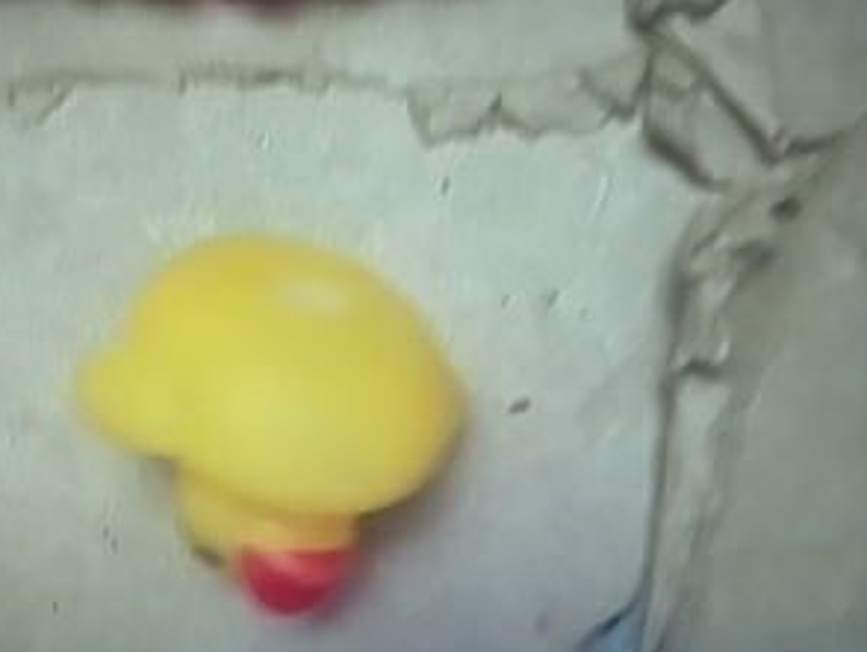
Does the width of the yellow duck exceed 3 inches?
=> Nope
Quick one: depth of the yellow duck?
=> Approximately 3.4 inches.
